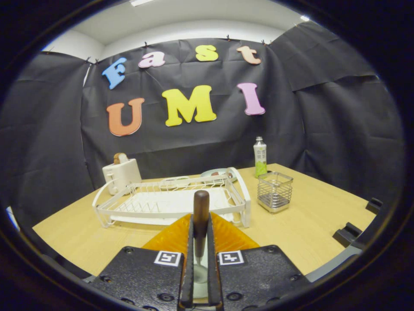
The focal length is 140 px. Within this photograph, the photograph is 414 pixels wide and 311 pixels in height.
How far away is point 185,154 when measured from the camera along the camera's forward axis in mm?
902

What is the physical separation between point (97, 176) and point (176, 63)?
1161 millimetres

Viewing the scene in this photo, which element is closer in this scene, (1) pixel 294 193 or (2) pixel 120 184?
(1) pixel 294 193

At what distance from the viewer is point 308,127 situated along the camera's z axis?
869 mm

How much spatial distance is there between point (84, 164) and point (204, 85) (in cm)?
111.0

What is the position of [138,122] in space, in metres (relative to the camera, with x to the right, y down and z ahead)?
(-0.464, -0.259, 0.844)

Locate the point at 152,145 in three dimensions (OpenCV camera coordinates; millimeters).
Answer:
(-365, -73, 875)

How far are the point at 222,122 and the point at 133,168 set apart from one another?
0.635m

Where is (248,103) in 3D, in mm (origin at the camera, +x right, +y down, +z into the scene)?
(296, -424, 885)

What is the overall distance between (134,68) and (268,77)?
1074 millimetres

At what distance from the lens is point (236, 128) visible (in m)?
0.902

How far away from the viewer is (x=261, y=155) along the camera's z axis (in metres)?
0.604

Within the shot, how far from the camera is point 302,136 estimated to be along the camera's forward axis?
928 millimetres

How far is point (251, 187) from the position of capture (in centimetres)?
54.4

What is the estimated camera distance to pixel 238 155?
923 mm

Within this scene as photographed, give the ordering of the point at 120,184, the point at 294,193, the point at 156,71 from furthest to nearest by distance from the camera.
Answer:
the point at 156,71
the point at 120,184
the point at 294,193

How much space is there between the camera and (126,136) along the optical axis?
84.0 cm

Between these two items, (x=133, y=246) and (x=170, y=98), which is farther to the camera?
(x=170, y=98)

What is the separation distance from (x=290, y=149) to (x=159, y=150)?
96.1 centimetres

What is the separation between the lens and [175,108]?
2.835ft

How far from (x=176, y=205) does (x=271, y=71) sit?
4.178ft

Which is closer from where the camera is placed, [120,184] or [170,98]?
[120,184]

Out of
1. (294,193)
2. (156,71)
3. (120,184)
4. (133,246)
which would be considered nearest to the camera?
(133,246)
